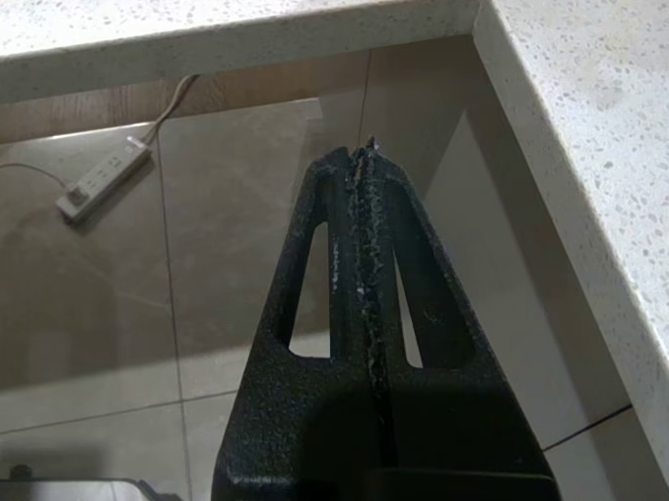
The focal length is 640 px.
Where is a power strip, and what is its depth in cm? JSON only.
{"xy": [77, 203], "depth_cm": 123.4}
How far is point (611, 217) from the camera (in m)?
0.292
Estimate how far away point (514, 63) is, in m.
0.346
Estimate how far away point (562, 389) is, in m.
0.401
